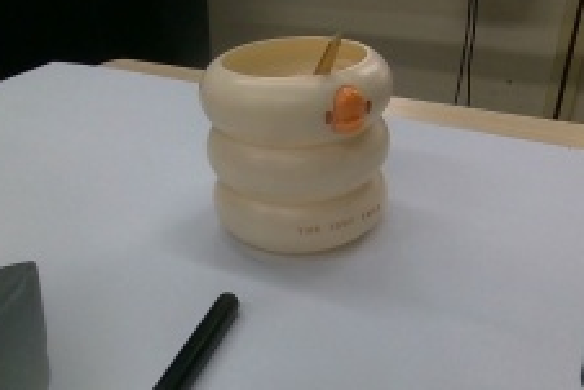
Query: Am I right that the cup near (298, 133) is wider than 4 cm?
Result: yes
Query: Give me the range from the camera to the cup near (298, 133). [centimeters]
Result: 26.8 cm
